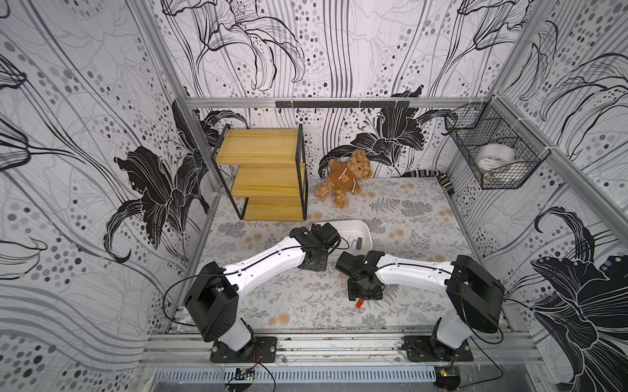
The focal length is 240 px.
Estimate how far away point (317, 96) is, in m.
0.943
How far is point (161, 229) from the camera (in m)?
0.842
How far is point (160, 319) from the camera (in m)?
0.841
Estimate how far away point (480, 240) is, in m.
1.021
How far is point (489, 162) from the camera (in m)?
0.793
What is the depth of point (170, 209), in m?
0.877
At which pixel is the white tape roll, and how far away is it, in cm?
(487, 157), 79.2 cm
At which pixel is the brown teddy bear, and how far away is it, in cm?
(344, 176), 112.0 cm
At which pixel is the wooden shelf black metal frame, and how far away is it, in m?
(265, 177), 1.015 m
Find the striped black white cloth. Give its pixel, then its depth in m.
(443, 178), 1.233 m
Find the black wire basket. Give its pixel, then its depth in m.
(489, 135), 0.917 m
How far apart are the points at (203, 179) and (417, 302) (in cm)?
105.4
